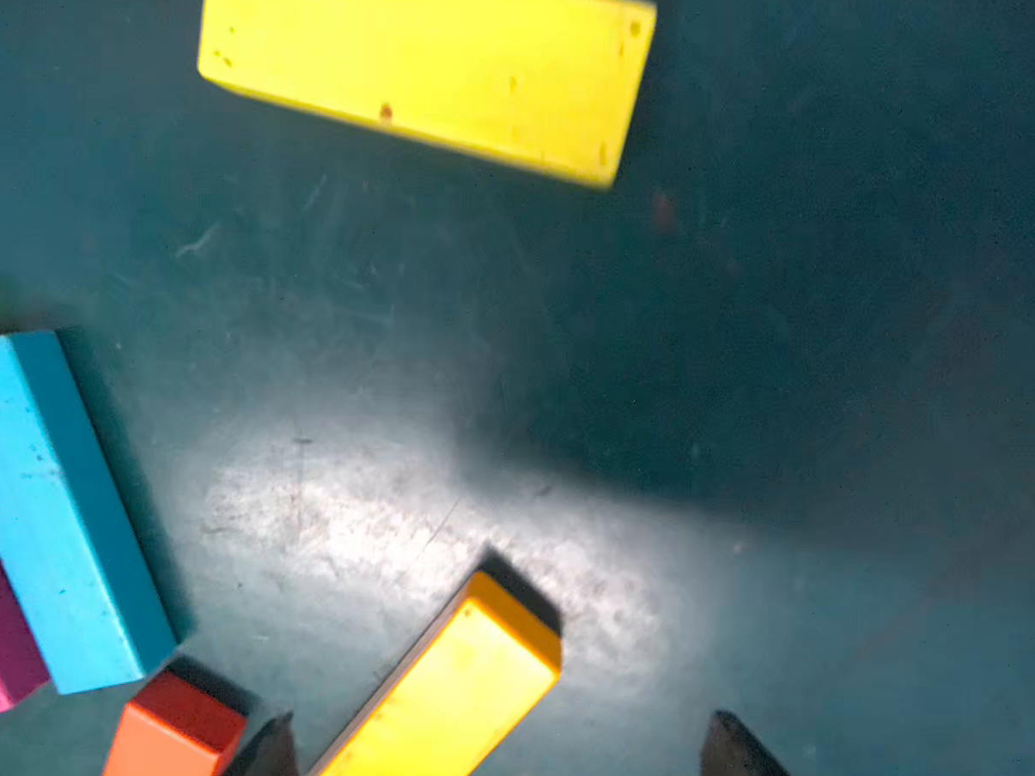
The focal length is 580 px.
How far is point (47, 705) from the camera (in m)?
0.18
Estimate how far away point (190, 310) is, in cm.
14.6
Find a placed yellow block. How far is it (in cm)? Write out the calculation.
Position in the image: (471, 678)
Opposite edges: (377, 693), (470, 772)
Size in the image = √((470 - 377)² + (772 - 693)²) = 122 px
Real size ≈ 3.0 cm
Depth = focal length × real size / size in the image = 580 × 3.0 / 122 = 14.3 cm
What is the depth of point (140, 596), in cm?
16.0
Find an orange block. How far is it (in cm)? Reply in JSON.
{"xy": [179, 731], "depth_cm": 15.9}
